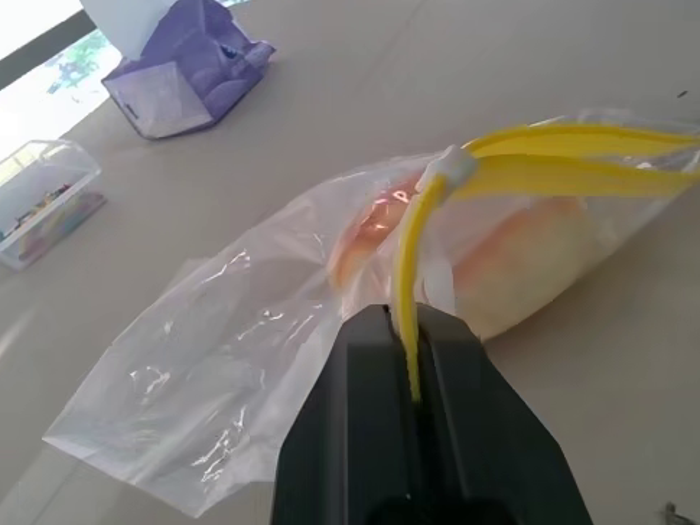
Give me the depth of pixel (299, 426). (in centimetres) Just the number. 6.7
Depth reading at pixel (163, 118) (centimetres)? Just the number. 47.0
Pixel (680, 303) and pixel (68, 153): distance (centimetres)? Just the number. 43.7
